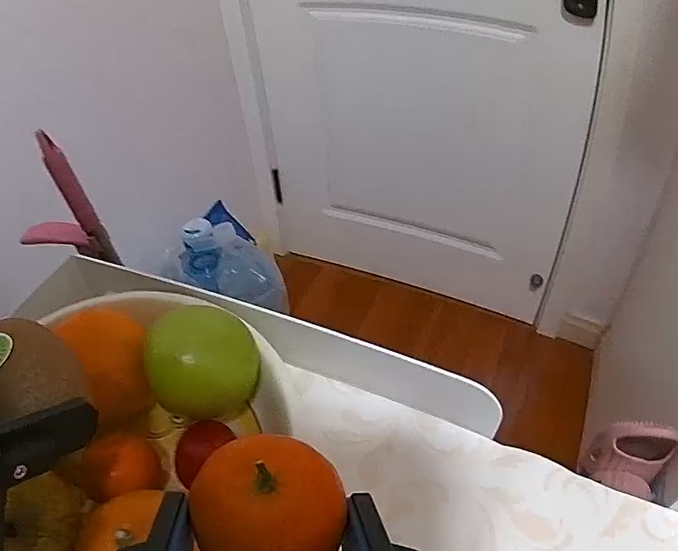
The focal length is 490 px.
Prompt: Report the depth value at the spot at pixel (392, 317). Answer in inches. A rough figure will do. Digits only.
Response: 51

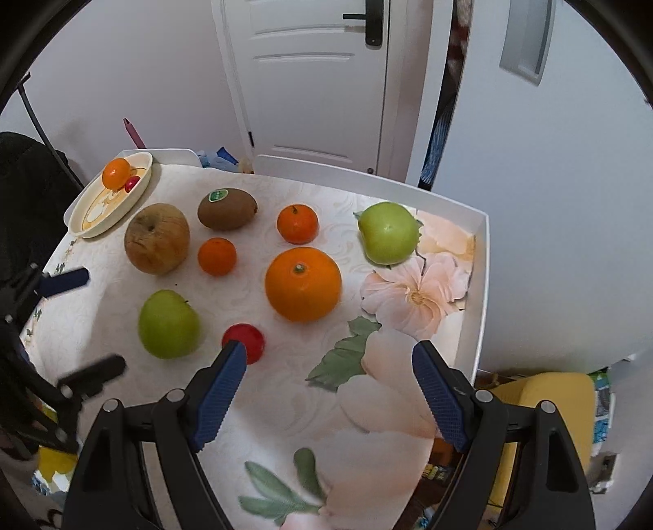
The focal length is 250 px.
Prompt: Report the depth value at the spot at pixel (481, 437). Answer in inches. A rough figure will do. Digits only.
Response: 2

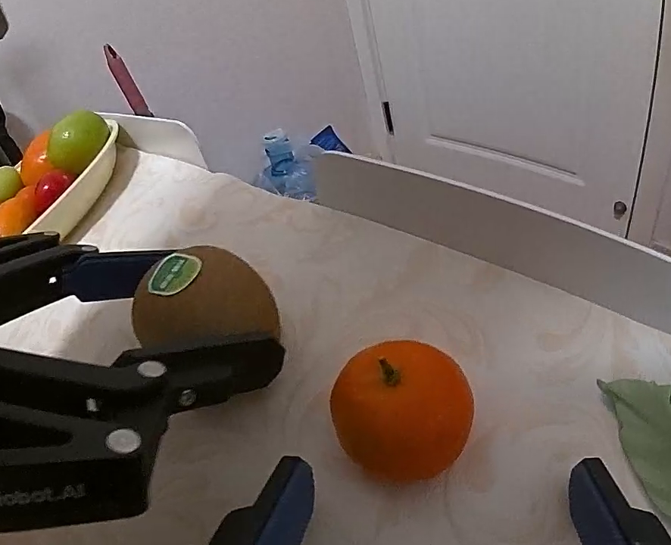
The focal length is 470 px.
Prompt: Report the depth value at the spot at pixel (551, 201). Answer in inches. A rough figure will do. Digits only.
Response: 45

